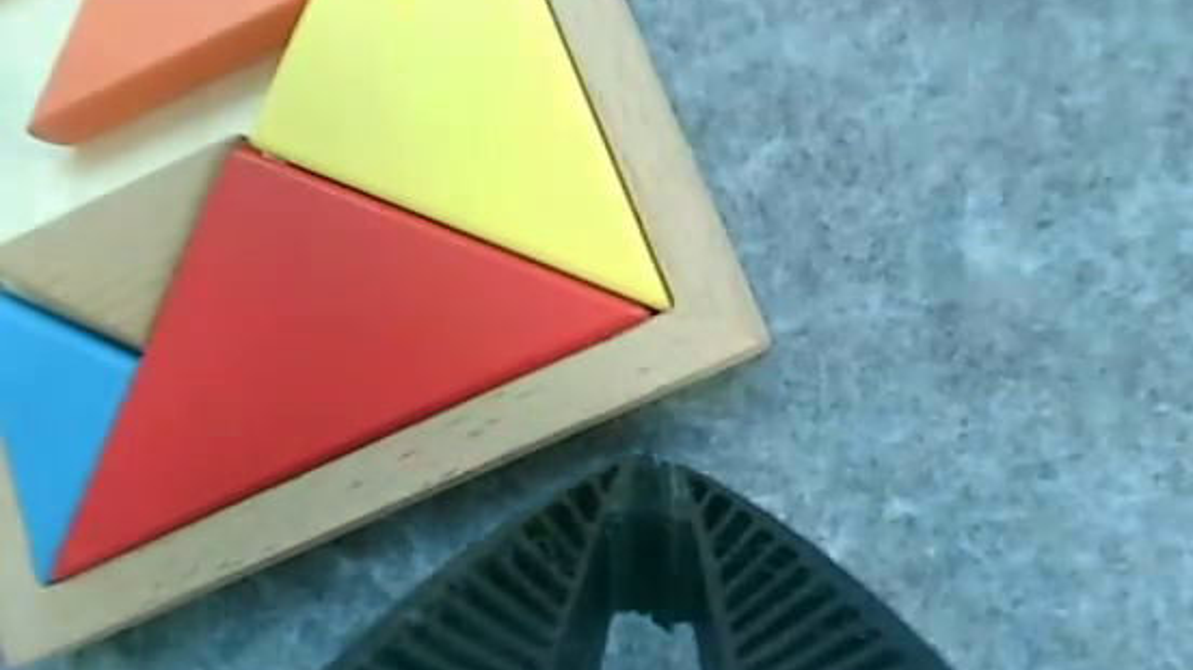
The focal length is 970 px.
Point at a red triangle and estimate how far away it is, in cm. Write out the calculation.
Pixel: (329, 318)
Opposite edges: (227, 162), (354, 448)
Span in pixels = √((354 - 227)² + (448 - 162)²) = 313 px
Actual span ≈ 4.7 cm
Distance = focal length · actual span / span in pixels = 970 · 4.7 / 313 = 14.6 cm
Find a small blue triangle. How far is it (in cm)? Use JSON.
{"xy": [65, 379], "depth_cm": 14.3}
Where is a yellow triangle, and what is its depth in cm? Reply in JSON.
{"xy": [424, 91], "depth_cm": 14.0}
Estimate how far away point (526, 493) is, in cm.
14.0
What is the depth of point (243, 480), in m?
0.14
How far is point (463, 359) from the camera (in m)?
0.14
